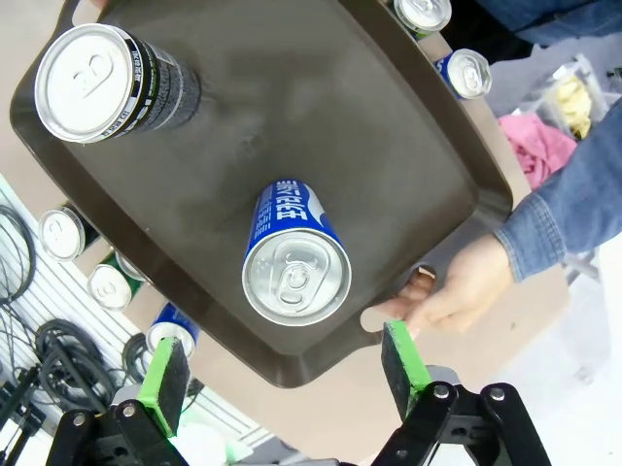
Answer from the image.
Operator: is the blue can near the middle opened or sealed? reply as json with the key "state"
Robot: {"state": "sealed"}
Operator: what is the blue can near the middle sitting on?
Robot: a dark brown tray with handles
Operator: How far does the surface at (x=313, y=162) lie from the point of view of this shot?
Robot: 11.5 in
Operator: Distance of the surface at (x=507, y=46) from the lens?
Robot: 19.0 in
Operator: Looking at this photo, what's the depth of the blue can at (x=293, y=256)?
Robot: 7.1 in
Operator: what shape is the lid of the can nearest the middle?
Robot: round
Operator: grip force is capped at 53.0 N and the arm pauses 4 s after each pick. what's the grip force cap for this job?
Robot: the grip force is capped at 53.0 N.
